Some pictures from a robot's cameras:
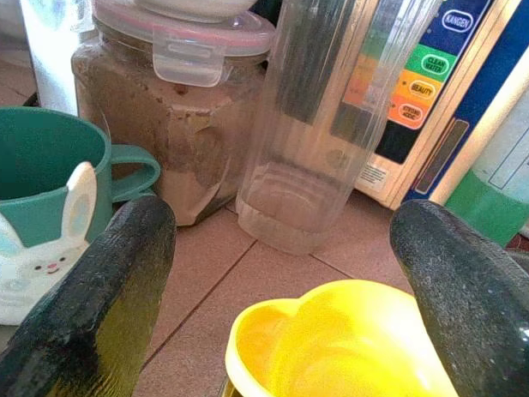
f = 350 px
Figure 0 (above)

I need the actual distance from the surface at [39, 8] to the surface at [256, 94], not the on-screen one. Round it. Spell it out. eighteen centimetres
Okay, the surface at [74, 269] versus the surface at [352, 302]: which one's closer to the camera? the surface at [74, 269]
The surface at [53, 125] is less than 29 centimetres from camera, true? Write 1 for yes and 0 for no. 1
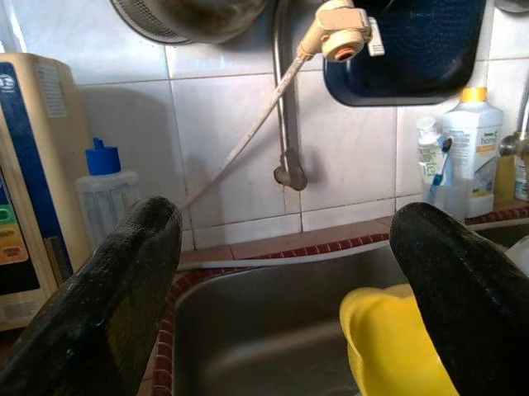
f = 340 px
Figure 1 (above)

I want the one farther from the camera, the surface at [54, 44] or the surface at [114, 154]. the surface at [54, 44]
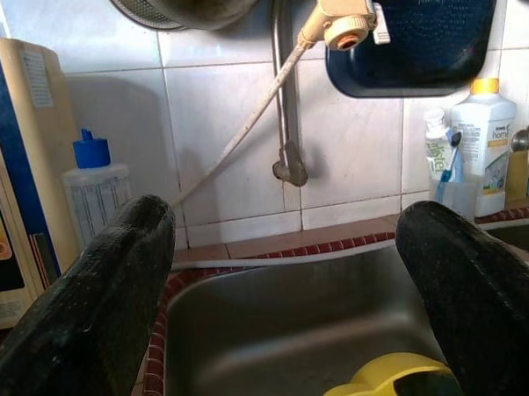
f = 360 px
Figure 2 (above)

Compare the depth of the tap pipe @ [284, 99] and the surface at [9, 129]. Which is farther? the tap pipe @ [284, 99]
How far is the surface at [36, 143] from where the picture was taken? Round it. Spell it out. thirty-one centimetres
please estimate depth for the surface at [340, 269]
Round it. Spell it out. fifty-three centimetres
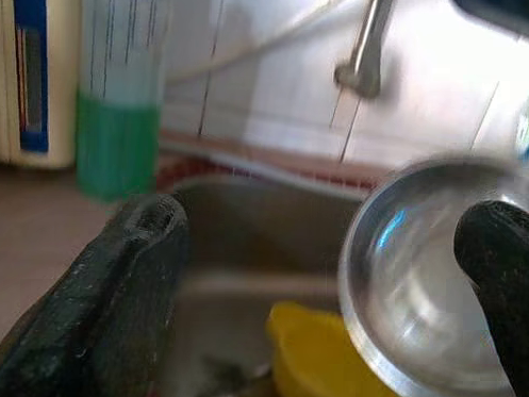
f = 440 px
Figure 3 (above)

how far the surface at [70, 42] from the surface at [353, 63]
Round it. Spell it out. thirty centimetres
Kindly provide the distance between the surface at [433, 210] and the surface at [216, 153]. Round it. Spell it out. thirty centimetres
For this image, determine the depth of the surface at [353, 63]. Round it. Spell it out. forty-eight centimetres
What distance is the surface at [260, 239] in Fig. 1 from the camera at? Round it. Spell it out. fifty-nine centimetres
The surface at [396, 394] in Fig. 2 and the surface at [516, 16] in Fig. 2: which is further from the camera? the surface at [516, 16] in Fig. 2
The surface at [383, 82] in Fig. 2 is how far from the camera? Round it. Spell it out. fifty-five centimetres
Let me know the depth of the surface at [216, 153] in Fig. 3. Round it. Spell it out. forty-seven centimetres
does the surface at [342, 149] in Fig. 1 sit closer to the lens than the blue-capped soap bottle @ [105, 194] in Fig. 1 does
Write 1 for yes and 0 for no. 0
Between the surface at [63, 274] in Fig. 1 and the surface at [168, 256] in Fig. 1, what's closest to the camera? the surface at [168, 256] in Fig. 1
